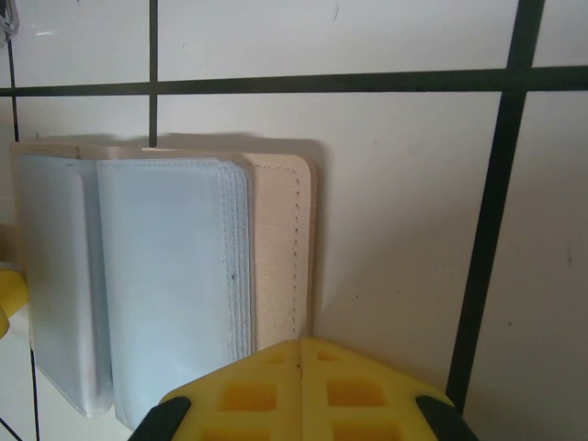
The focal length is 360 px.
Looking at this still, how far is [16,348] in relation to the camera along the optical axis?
20.2cm

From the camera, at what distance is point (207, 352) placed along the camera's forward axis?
0.104 m

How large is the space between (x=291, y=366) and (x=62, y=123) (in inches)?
5.34

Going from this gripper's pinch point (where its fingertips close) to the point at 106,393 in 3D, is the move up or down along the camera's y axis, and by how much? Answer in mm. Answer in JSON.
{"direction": "down", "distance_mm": 29}

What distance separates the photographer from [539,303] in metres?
0.066

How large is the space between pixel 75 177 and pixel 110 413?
0.104 metres

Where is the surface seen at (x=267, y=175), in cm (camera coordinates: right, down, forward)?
(-0.6, -1.2, 8.9)

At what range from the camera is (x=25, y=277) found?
16.5 centimetres

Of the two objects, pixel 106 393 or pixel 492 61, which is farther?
pixel 106 393

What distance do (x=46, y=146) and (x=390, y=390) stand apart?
16.1 cm

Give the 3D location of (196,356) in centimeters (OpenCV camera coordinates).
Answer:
(-2.9, 3.9, 10.6)

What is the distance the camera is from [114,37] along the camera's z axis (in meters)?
0.121

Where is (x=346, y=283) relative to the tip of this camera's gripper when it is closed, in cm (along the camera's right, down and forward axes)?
(1.1, -2.0, -0.7)

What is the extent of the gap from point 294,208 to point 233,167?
0.018 meters

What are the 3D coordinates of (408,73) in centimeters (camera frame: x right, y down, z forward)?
(2.3, -3.0, 7.3)

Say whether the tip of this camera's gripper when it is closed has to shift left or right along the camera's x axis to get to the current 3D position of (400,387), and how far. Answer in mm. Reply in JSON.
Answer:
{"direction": "right", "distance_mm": 17}

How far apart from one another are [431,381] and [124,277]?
0.097 m

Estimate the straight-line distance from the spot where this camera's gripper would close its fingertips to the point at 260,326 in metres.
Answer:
0.013

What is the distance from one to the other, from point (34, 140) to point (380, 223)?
6.31 inches

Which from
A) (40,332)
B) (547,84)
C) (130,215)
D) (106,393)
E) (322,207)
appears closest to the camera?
(547,84)

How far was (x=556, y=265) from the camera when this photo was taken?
0.064 meters

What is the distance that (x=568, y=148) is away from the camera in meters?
0.061

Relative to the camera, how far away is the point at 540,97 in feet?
0.203

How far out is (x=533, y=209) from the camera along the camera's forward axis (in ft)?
0.212

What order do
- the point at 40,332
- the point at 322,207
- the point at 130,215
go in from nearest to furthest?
the point at 322,207 < the point at 130,215 < the point at 40,332

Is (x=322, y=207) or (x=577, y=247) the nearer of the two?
(x=577, y=247)

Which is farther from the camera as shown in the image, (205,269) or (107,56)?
(107,56)
